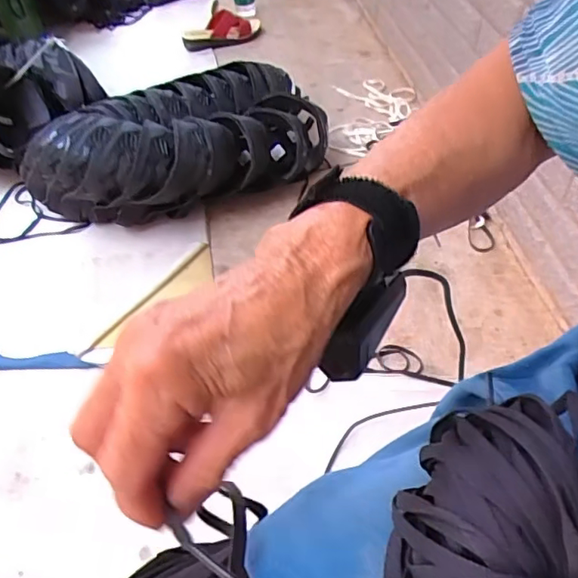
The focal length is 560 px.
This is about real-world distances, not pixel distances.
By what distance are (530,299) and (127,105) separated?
0.861 m

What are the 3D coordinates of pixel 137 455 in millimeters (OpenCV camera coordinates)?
(-55, 60, 201)

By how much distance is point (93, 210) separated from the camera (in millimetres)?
1045

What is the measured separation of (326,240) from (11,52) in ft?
4.629

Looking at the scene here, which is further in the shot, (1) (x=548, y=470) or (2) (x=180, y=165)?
(2) (x=180, y=165)

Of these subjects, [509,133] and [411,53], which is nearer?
[509,133]

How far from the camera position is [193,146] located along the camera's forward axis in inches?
39.19

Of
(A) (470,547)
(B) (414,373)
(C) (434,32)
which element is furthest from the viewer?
(C) (434,32)

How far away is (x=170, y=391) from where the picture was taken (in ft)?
0.646

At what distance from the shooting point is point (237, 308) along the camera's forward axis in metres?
0.213

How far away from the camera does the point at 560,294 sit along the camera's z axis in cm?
85.8

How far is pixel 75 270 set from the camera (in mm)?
1041

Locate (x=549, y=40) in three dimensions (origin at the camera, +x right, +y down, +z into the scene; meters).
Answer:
(0.129, -0.123, 0.275)

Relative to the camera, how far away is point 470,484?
23.4 centimetres

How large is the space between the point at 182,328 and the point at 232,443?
0.050 m

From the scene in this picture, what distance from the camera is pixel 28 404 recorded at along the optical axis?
82.3 cm

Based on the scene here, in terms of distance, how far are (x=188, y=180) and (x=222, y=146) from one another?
0.100 m

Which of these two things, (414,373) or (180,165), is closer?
(414,373)

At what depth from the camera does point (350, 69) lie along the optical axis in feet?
5.076

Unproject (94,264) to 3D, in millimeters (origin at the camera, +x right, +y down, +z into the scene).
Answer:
(-366, -45, 1039)

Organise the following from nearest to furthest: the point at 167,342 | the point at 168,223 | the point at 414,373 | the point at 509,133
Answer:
the point at 167,342
the point at 509,133
the point at 414,373
the point at 168,223

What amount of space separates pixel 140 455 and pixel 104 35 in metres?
1.867

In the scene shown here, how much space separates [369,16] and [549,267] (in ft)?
3.963
